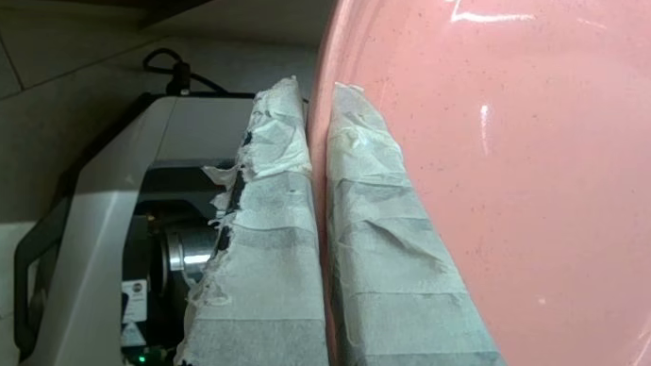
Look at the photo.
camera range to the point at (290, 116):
11 cm.
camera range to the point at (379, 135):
11 cm.
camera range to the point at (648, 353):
19 cm.
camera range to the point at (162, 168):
84 cm.
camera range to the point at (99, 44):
100 cm.
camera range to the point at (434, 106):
16 cm.
